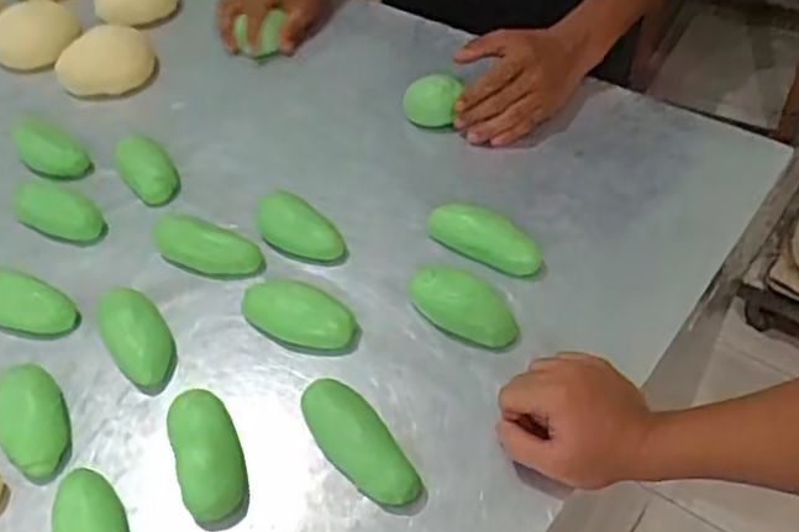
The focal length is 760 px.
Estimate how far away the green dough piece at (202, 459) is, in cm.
57.0
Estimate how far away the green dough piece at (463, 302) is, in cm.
63.4
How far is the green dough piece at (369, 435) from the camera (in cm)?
56.5
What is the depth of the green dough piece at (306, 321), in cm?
65.1
